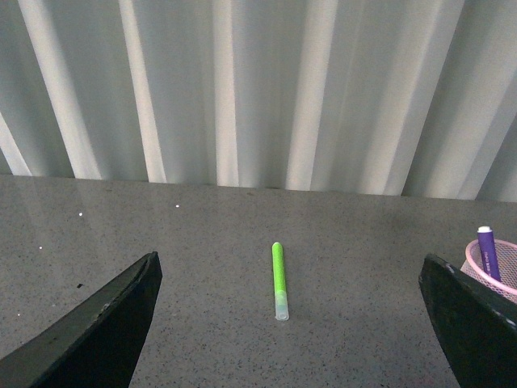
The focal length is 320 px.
In the photo, the purple pen seen at (485, 234) is found to the right of the gripper.
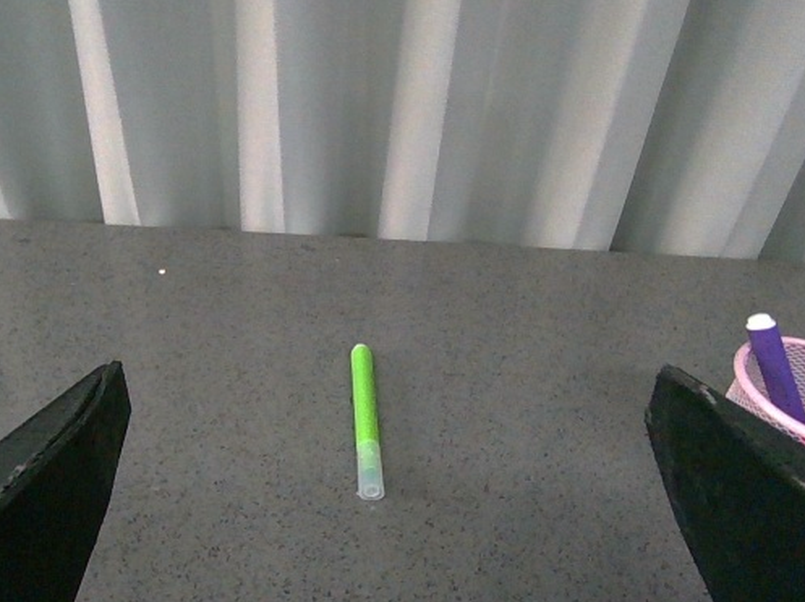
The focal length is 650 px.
In the photo, the purple pen seen at (765, 335) is found to the right of the gripper.
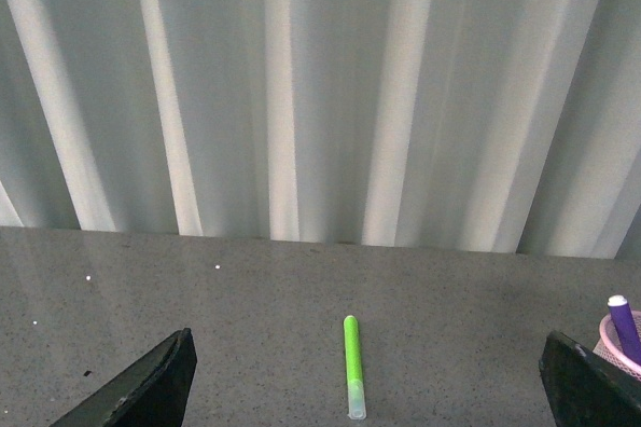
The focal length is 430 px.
In the photo, the purple pen seen at (621, 313) is found to the right of the gripper.
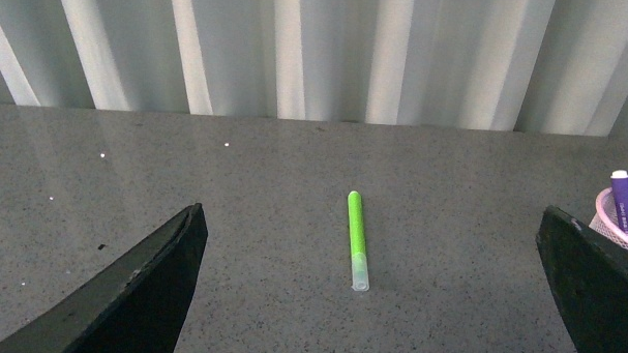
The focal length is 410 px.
In the photo, the purple pen seen at (622, 183) is found to the right of the gripper.
